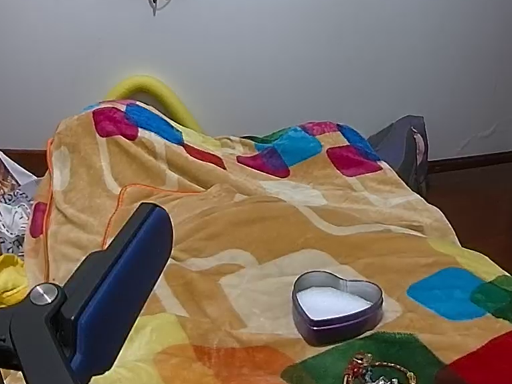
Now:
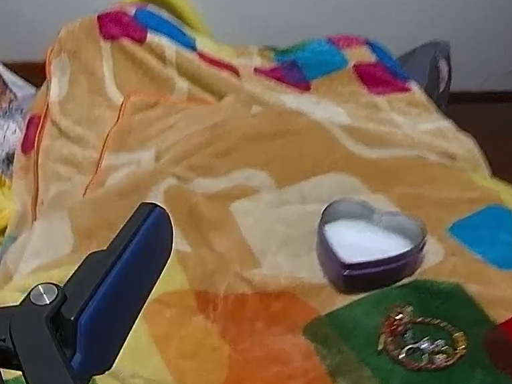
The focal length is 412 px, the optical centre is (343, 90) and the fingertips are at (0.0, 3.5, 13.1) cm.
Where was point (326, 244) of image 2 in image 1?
[298, 307]
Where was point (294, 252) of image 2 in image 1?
[274, 316]
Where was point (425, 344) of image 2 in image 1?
[381, 382]
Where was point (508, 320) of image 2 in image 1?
[456, 361]
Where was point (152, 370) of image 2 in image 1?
out of view
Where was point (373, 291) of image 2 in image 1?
[339, 343]
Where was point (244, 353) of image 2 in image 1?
out of view
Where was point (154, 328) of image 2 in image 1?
[162, 371]
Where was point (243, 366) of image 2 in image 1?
out of view
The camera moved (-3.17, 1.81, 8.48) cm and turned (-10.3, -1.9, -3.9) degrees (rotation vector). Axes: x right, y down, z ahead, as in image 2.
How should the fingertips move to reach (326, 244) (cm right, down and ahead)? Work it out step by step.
Same point in image 1: (298, 307)
Lens distortion: too large to triangulate
Depth: about 33.4 cm
Right of the camera: about -1.5 cm
Down from the camera: about 13.1 cm
From the fingertips = (right, down, depth) - fingertips = (-1.5, 13.1, 33.4) - (0.0, 3.5, 13.1) = (-1.5, 9.6, 20.3) cm
Between the fingers? no
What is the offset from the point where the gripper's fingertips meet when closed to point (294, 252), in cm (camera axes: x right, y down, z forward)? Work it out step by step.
Same point in image 1: (274, 316)
Lens distortion: too large to triangulate
Depth: about 35.7 cm
Right of the camera: about -4.5 cm
Down from the camera: about 14.9 cm
From the fingertips = (right, down, depth) - fingertips = (-4.5, 14.9, 35.7) - (0.0, 3.5, 13.1) = (-4.5, 11.4, 22.6) cm
Between the fingers? no
